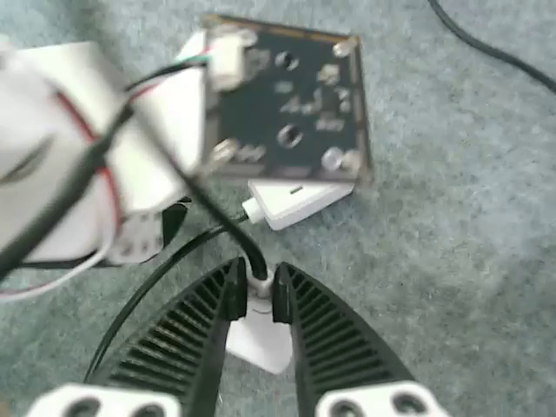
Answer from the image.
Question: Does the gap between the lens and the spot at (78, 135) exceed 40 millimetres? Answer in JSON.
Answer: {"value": true}

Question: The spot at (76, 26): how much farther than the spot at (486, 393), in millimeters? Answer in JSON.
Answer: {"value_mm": 72}

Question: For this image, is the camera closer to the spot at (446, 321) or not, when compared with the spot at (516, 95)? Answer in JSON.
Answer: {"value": true}

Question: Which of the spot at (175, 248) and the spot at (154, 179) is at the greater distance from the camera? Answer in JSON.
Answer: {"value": "spot at (175, 248)"}

